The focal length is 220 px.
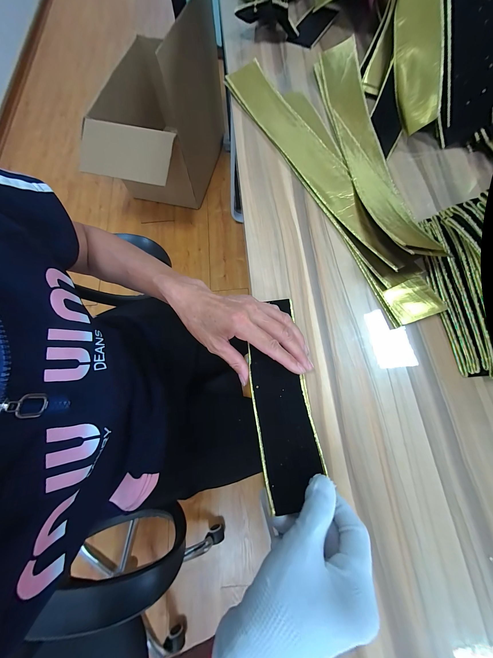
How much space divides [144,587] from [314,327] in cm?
39.0

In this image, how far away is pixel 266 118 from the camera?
0.38 m

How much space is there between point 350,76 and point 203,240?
3.387 feet

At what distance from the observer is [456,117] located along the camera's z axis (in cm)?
32.9

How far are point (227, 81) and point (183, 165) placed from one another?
773 millimetres

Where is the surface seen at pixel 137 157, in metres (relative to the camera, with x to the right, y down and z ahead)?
(-0.537, -0.846, 1.080)

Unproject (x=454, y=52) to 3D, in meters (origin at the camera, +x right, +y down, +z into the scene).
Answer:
(0.288, -0.383, 0.303)

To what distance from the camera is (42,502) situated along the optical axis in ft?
0.49

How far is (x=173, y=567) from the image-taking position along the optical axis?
0.31 meters

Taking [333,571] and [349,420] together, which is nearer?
[333,571]

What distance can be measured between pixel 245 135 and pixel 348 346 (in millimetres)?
396

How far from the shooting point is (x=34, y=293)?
18.3cm

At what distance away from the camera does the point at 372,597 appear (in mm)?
146

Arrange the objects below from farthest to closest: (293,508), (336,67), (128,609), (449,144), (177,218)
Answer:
(177,218)
(336,67)
(449,144)
(128,609)
(293,508)

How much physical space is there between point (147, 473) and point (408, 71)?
74.6 centimetres

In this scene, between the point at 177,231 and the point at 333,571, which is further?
the point at 177,231

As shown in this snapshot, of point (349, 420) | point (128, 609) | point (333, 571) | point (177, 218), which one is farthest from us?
point (177, 218)

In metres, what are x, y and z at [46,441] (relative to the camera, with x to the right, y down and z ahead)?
(-0.157, 0.088, 0.171)

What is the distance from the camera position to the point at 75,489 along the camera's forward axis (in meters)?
0.17

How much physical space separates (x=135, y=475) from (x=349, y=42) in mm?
789

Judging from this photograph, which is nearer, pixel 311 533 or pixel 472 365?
pixel 311 533

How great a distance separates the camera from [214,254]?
1308 mm

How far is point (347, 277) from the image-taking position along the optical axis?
0.29 meters
